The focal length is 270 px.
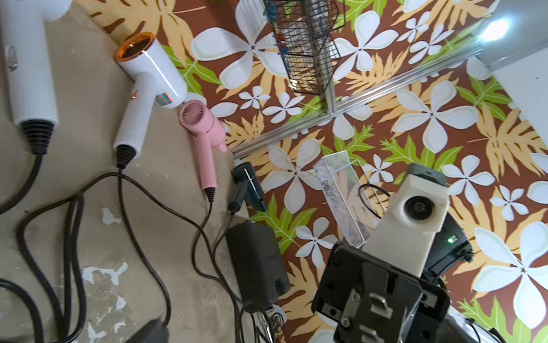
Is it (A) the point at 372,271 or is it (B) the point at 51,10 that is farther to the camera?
(B) the point at 51,10

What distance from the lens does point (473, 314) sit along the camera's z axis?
0.675 meters

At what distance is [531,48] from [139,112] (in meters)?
1.227

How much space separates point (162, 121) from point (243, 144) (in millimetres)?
464

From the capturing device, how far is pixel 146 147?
1.633 feet

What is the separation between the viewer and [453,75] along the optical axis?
2.981 feet

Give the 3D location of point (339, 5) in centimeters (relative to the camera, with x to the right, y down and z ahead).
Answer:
(15.5, -36.0, 63.3)

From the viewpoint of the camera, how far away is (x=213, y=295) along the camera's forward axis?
20.46 inches

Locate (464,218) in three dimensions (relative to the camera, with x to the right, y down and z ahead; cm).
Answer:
(57.0, 13.1, 75.3)

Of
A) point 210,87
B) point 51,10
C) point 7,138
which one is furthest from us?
point 210,87

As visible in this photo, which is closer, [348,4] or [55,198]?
[55,198]

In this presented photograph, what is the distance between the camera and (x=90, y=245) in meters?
0.326

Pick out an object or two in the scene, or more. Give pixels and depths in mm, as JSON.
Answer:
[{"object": "black two-pronged plug", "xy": [374, 322], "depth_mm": 113}]

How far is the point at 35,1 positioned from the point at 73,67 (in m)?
0.090

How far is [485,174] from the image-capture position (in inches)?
30.38

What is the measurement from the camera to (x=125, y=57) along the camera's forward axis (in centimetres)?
50.7

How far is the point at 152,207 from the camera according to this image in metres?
0.453

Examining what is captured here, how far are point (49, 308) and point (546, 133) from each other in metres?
1.204
